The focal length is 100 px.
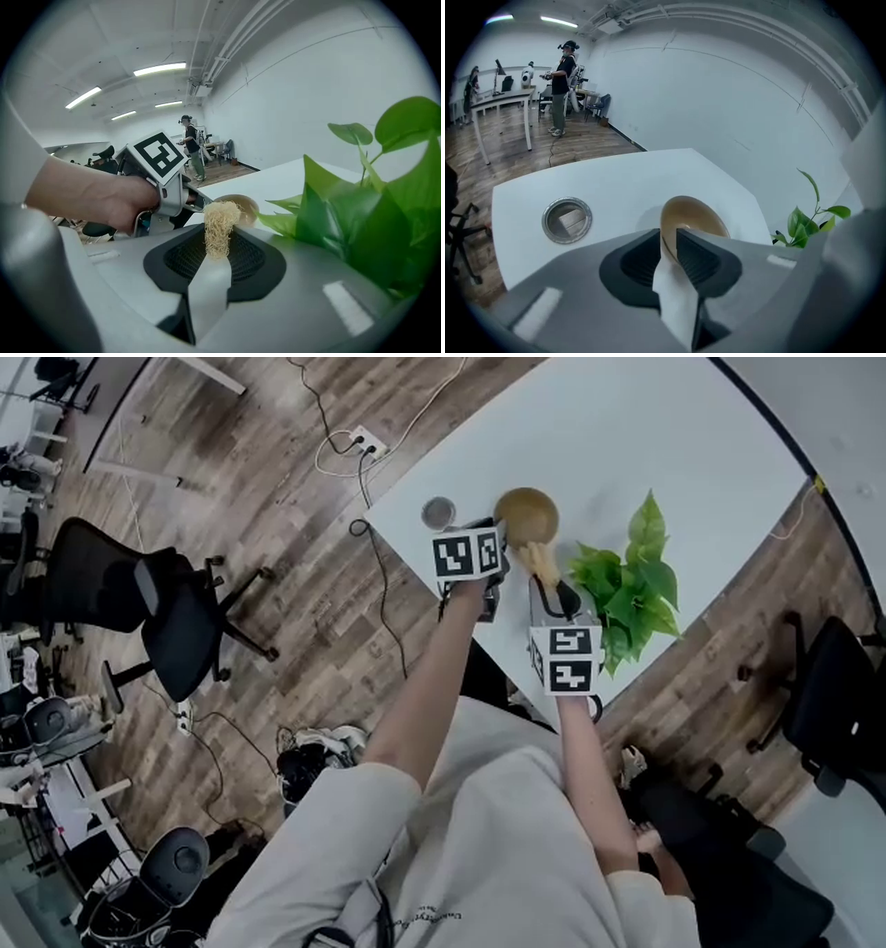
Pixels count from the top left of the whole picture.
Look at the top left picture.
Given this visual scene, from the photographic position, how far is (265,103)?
63.43 inches

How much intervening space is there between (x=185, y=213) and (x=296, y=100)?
71.59 inches

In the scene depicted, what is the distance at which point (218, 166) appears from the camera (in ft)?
10.653

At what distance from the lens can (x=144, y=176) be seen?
0.368 ft

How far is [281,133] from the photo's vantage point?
5.033 feet

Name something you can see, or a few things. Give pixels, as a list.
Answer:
- leafy plant (372,207)

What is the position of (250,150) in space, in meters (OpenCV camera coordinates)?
(0.779, -0.583, 2.451)

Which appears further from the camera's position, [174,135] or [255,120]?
[174,135]

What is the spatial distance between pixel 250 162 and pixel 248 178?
227.9 cm

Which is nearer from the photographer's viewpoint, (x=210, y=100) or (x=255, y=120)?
(x=255, y=120)

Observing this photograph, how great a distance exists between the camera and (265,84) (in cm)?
141.7

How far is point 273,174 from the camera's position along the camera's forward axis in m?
0.467

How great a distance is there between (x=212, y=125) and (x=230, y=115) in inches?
60.65

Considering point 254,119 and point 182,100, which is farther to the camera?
point 182,100

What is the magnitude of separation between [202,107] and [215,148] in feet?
8.390

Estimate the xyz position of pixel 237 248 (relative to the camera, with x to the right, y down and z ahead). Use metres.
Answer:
(0.017, 0.068, 0.084)

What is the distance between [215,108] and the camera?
3498 millimetres

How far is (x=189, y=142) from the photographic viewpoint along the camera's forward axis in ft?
7.203
